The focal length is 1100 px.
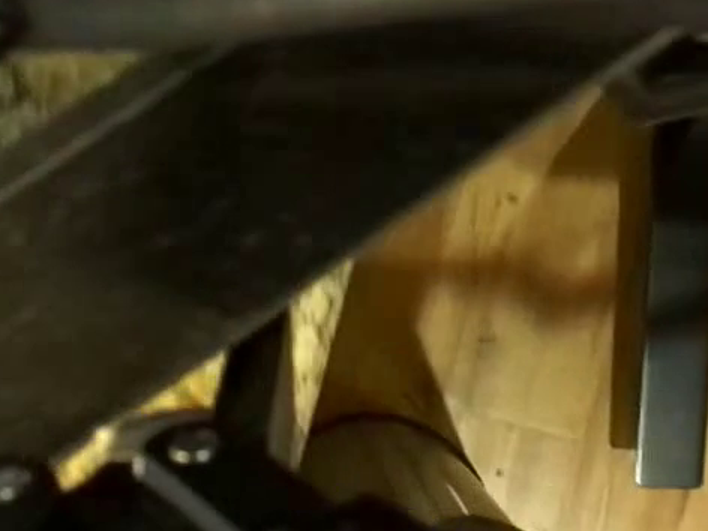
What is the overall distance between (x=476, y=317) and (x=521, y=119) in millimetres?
1175

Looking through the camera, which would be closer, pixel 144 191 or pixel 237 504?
pixel 237 504

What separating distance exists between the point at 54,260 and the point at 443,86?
0.183 feet

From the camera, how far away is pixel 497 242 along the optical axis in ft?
4.272

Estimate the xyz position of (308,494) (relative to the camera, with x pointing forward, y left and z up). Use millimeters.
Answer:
(105, 4, -22)

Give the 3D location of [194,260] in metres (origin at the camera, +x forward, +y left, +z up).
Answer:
(0.143, 0.021, 0.001)

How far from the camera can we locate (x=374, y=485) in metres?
1.051

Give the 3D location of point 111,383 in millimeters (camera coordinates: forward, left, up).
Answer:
(141, 31, -15)

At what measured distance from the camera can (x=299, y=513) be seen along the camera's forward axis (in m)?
0.099

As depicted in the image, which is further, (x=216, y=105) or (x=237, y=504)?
(x=216, y=105)

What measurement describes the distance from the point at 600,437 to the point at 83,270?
1.247 m

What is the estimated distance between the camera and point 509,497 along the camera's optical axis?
1325 mm

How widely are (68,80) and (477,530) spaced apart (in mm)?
456

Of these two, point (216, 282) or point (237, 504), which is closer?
point (237, 504)

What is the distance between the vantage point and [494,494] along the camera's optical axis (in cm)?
132.3

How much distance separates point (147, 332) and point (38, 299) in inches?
0.60

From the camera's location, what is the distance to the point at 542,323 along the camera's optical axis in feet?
4.309

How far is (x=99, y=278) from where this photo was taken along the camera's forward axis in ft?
0.473

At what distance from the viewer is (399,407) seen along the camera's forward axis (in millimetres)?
1308

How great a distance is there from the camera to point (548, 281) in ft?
4.298

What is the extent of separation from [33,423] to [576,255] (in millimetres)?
1209
